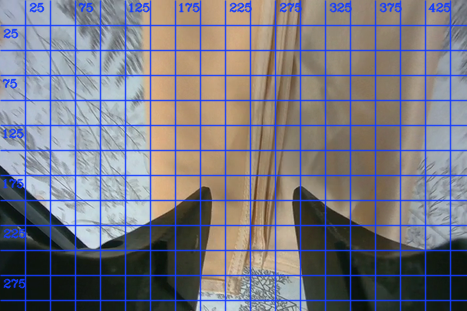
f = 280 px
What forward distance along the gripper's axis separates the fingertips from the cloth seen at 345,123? About 1.2 in, forward only.
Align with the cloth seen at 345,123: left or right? Right, that's it.
